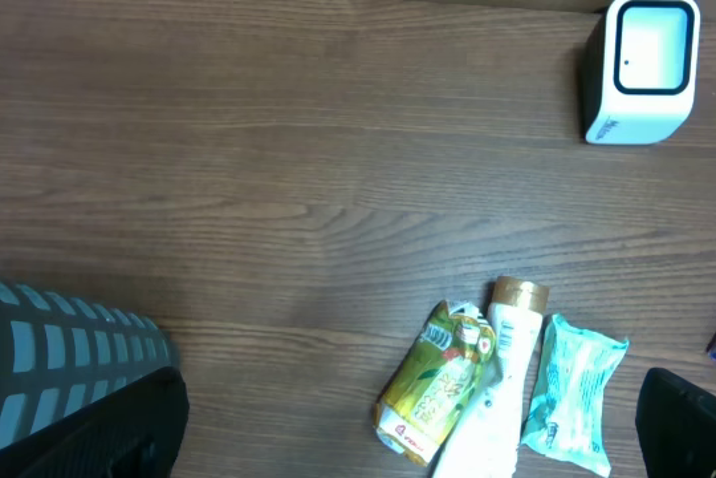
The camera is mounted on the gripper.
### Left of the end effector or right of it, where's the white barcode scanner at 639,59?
right

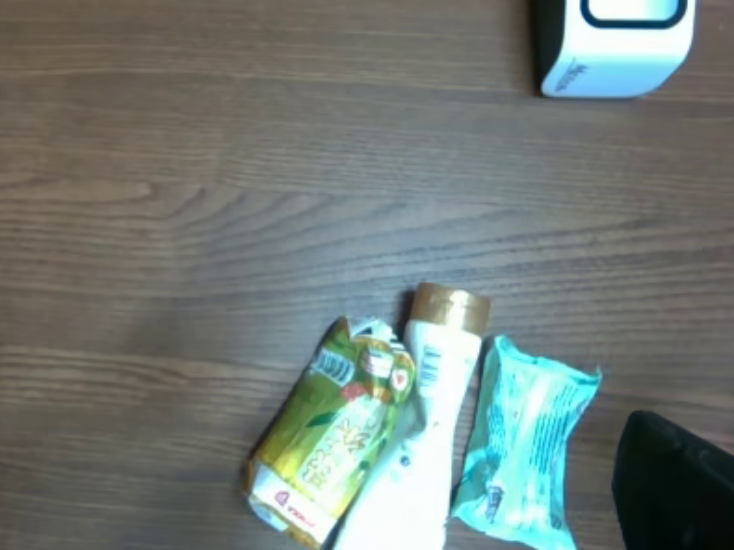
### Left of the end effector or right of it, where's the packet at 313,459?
right

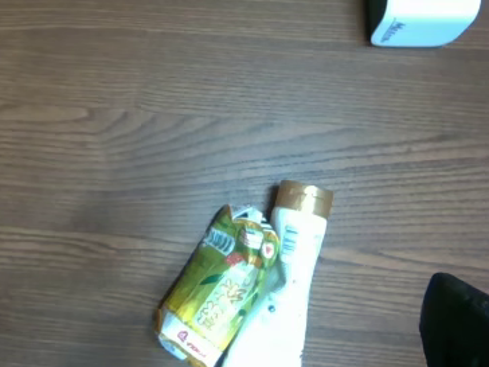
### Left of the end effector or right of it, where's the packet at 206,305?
right

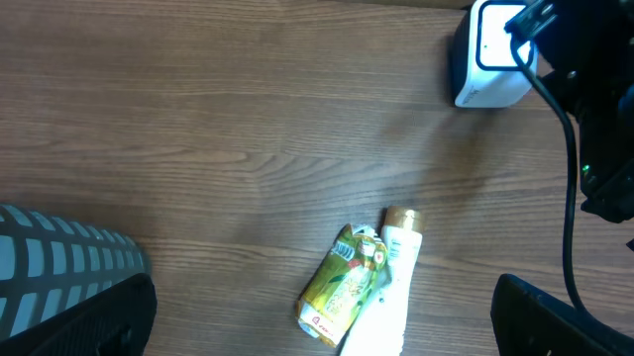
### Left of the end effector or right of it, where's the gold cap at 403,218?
right

